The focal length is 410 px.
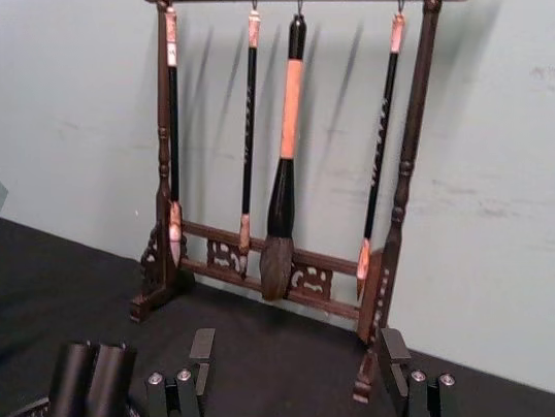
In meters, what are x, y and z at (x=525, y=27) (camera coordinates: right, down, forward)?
(0.193, -0.141, 0.314)

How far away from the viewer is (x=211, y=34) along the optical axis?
440 mm

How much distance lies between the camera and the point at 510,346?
0.379 m

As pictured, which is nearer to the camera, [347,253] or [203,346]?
[203,346]

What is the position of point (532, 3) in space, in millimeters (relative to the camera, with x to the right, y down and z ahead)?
(195, -156, 308)

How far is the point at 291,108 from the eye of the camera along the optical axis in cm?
34.2

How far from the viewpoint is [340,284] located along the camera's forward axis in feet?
1.428

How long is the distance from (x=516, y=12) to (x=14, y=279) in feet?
2.008

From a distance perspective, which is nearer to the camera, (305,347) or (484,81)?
(484,81)

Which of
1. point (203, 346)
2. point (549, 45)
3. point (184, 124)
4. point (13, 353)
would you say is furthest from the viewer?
point (184, 124)

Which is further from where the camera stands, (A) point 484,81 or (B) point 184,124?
(B) point 184,124

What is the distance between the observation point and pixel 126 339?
1.363 ft

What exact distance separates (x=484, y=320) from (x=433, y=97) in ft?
0.706

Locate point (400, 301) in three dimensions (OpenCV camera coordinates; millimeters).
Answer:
(127, 97, 418)

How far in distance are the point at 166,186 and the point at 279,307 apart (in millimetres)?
194

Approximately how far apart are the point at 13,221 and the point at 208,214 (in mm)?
426

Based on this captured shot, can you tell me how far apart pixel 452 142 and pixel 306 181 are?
147mm

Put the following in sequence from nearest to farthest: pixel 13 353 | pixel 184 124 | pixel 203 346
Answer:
pixel 203 346
pixel 13 353
pixel 184 124

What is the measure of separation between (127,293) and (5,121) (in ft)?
1.246

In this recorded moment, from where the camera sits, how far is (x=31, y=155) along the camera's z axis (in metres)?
0.640

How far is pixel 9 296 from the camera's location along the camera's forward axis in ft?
1.567

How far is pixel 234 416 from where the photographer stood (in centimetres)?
32.8

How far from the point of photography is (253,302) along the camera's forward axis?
49.4 centimetres
